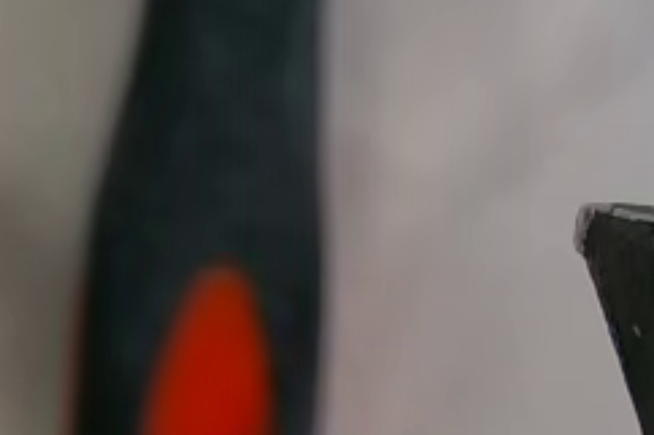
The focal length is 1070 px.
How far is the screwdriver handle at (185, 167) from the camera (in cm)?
11.1
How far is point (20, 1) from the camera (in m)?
0.11
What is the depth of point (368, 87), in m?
0.12
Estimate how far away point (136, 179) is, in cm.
10.7
